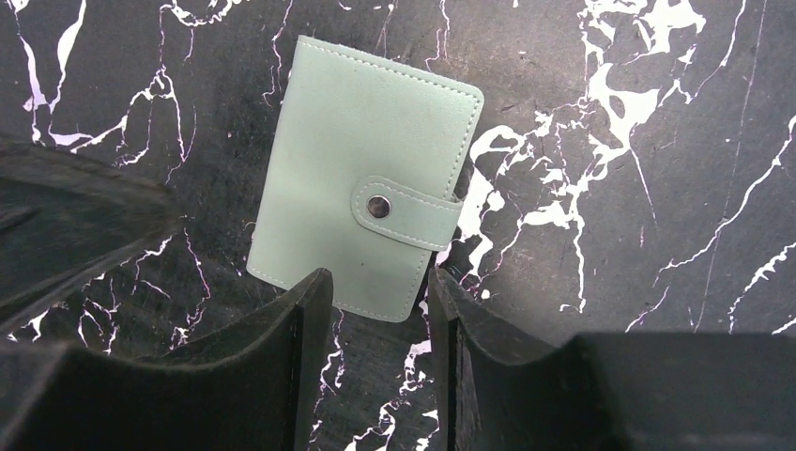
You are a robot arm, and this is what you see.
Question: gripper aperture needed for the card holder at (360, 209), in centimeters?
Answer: 8.0 cm

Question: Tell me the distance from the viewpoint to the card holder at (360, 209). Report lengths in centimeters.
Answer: 16.3 cm

